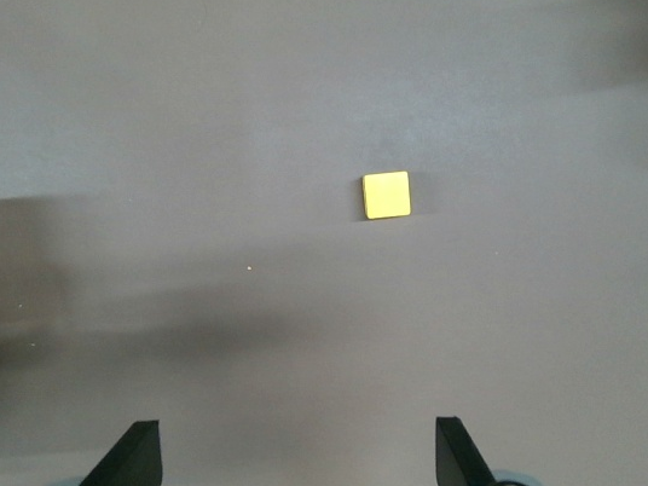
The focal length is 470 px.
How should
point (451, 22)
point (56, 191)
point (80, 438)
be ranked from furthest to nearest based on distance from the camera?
point (80, 438) → point (56, 191) → point (451, 22)

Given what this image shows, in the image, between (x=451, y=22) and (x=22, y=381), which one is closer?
(x=451, y=22)

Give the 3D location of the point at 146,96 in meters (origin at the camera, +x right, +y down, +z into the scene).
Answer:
(-0.214, -0.177, 0.571)

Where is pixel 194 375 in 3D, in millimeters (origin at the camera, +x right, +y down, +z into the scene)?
(-172, 176, 617)

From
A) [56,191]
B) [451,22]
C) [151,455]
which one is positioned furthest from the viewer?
[56,191]

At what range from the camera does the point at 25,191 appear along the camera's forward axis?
59.4 cm

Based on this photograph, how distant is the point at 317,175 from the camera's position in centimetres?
57.5

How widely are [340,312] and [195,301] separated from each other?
18.7cm

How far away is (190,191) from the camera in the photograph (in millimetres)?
584

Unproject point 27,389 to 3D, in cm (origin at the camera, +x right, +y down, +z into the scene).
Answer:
(-40.5, 20.0, 63.1)

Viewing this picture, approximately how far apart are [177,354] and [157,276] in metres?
0.107

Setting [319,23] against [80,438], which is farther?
[80,438]

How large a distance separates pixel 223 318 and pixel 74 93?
0.330m

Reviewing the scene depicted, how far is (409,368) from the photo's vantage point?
0.602 metres

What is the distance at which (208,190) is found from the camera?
0.583 metres

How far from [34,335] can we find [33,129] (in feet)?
0.877

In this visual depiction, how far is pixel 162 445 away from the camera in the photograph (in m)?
0.631

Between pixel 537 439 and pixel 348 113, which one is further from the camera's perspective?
pixel 537 439

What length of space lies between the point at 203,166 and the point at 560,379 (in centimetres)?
52.9

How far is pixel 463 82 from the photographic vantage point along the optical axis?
1.809 feet

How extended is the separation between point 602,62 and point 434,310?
1.150 ft

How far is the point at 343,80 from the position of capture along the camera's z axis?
21.96 inches

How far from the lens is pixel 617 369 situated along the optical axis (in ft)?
1.930
